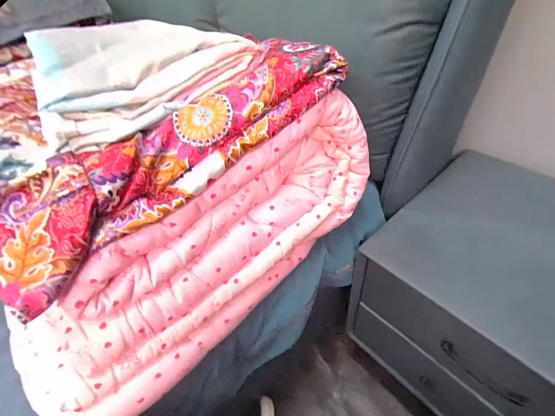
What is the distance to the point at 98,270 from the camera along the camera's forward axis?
12.58 inches

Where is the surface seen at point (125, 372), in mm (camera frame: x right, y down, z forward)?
(-174, 188, 362)

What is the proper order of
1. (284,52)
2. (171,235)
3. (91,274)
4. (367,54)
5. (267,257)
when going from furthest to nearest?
(367,54), (267,257), (284,52), (171,235), (91,274)

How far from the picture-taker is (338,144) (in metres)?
0.486

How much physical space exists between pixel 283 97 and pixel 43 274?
313 millimetres

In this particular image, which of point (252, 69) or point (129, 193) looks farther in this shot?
point (252, 69)

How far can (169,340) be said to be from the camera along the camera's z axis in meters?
0.391

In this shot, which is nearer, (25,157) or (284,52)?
(25,157)

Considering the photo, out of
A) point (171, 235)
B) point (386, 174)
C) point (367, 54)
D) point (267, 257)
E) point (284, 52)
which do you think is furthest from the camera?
point (386, 174)

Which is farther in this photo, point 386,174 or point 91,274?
point 386,174

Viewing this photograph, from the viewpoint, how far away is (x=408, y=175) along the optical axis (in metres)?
0.576

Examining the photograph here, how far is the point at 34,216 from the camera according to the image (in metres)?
0.288

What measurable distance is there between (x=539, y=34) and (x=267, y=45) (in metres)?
0.429

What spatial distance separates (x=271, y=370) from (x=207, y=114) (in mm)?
687

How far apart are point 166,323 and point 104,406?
0.351ft

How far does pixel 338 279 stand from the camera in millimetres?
583

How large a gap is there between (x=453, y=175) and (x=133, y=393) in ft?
2.082

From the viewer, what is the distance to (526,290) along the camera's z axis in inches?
19.84

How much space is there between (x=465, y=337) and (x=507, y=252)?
0.161m

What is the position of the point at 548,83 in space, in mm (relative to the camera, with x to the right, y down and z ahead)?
(443, -204, 517)

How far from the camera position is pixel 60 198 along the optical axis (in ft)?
0.959

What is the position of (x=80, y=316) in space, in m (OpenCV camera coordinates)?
(-0.202, 0.111, 0.325)

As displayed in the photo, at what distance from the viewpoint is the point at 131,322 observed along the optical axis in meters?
0.355
